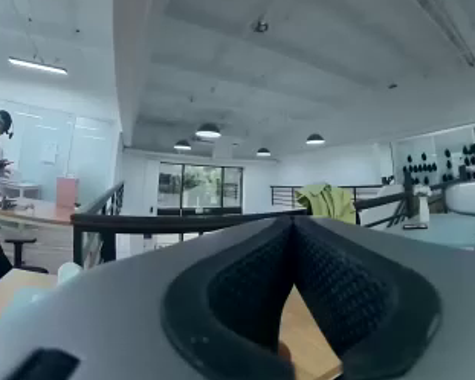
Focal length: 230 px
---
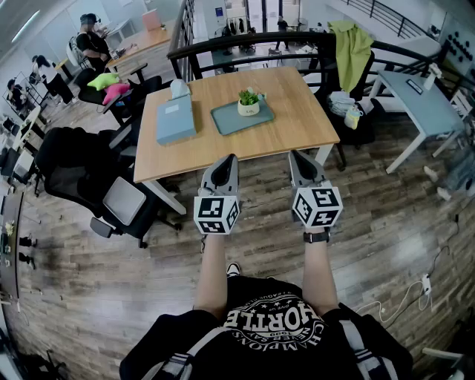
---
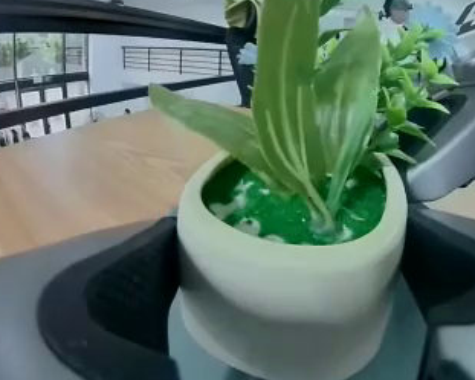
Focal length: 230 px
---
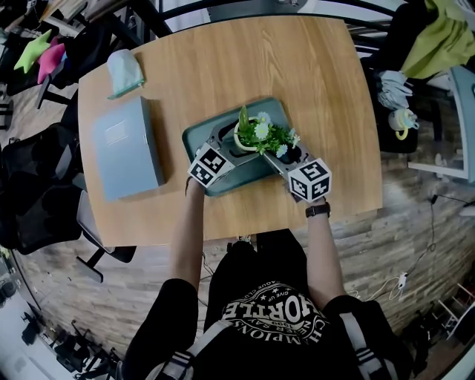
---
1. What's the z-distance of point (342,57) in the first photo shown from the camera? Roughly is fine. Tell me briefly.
Close to 12 ft.
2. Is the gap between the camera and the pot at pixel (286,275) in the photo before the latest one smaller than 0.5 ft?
yes
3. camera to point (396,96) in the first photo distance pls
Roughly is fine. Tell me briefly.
I'd estimate 15 ft.
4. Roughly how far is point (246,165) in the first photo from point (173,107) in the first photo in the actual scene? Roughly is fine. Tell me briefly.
It comes to 9 ft.
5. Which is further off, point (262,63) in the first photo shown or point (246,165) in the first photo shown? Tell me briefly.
Point (246,165) in the first photo shown.
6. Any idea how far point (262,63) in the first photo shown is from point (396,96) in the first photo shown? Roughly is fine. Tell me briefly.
Estimated: 12 ft.
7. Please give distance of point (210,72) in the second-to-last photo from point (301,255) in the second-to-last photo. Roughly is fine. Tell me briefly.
roughly 21 ft
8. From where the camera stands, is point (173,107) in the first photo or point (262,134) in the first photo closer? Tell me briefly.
Point (173,107) in the first photo is closest.
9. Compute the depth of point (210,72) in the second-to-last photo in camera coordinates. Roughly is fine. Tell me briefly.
It's about 19 ft away.
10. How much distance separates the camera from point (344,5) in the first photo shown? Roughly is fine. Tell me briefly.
7 ft.
